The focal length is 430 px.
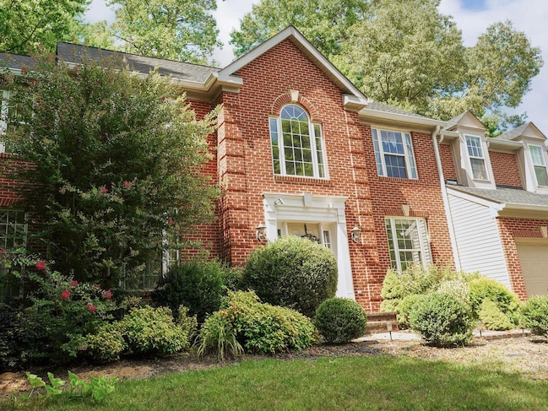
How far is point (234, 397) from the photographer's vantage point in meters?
5.18

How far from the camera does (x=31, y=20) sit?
17.8 meters

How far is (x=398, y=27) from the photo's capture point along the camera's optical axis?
83.7 feet

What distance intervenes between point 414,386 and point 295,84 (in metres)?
9.58

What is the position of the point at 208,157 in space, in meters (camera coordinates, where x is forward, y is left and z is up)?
(9.95, 1.57, 1.14)

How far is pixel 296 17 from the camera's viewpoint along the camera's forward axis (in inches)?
1083

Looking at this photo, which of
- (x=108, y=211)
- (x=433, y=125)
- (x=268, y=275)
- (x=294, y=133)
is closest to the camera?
(x=108, y=211)

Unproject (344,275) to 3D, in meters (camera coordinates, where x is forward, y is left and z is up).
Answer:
(12.12, -1.88, -1.92)

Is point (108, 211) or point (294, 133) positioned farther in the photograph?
point (294, 133)

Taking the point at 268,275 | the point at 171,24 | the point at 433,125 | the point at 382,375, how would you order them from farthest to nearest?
the point at 171,24, the point at 433,125, the point at 268,275, the point at 382,375

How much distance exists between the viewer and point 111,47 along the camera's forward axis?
21828mm

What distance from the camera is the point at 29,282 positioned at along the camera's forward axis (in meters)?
8.94

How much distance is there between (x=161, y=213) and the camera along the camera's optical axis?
846 centimetres

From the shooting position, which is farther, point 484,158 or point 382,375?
point 484,158

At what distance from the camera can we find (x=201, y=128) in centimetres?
963

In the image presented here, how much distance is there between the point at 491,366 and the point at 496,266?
8119 millimetres

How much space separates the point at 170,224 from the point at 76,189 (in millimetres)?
1943

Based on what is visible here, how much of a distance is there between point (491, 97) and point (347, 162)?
1849cm

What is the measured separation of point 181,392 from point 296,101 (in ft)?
31.3

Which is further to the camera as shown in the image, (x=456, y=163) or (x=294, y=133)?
(x=456, y=163)

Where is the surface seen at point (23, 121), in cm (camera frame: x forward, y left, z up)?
(812, 506, 170)

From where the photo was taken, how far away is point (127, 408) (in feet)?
15.6

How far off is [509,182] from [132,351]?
15989 millimetres
